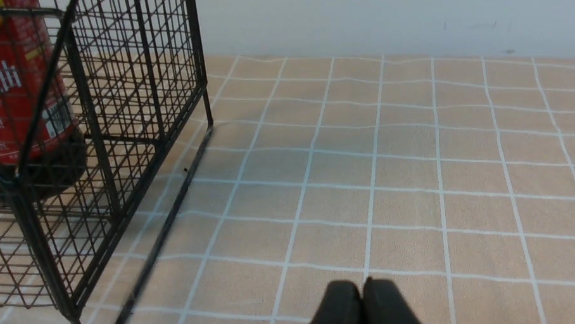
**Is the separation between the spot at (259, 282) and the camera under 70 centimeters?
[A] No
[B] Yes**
B

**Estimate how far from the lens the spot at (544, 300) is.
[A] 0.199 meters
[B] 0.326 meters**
B

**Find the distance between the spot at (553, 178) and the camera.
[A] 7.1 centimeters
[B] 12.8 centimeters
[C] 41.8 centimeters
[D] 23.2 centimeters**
C

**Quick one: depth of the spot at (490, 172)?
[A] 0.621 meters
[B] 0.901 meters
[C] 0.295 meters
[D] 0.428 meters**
D

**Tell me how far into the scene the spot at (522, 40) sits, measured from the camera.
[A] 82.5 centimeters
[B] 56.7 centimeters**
B

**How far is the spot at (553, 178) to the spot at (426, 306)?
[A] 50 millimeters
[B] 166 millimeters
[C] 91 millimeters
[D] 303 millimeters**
B

